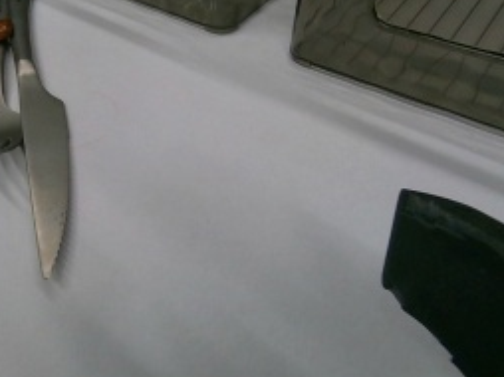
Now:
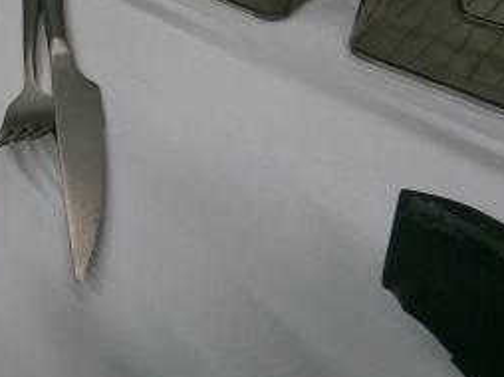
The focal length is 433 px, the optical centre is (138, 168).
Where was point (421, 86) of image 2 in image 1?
[354, 87]
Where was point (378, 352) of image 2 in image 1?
[313, 323]
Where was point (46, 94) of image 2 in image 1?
[15, 111]
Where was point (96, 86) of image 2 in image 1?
[60, 102]
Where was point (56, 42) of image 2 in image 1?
[23, 63]
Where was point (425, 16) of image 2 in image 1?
[351, 25]
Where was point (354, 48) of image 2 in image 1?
[294, 56]
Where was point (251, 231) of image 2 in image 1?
[202, 224]
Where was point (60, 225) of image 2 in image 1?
[29, 230]
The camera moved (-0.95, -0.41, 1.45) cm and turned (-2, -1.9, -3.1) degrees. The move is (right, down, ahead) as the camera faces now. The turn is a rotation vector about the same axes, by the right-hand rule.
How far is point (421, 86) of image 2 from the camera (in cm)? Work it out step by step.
Match in image 1: (354, 87)
Lens distortion: small
Without the rotation = (354, 87) rotated by (2, 1.9, 3.1) degrees = (378, 82)
Disparity in x = 378 - 421 = -43 px
Pixels from centre = 378 - 138 = 240 px
Depth = (focal length * move right - pixels from centre * move ahead) / disparity = (433 * (-0.95) - 240 * 1.45) / (-43) = (-411.35 - 348) / (-43) = -759.35 / (-43) = 17.7 cm
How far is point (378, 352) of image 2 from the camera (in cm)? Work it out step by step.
Match in image 1: (313, 323)
Lens distortion: small
Without the rotation = (313, 323) rotated by (2, 1.9, 3.1) degrees = (319, 318)
Disparity in x = 319 - 378 = -59 px
Pixels from centre = 319 - 138 = 181 px
Depth = (focal length * move right - pixels from centre * move ahead) / disparity = (433 * (-0.95) - 181 * 1.45) / (-59) = (-411.35 - 262.45) / (-59) = -673.8 / (-59) = 11.4 cm
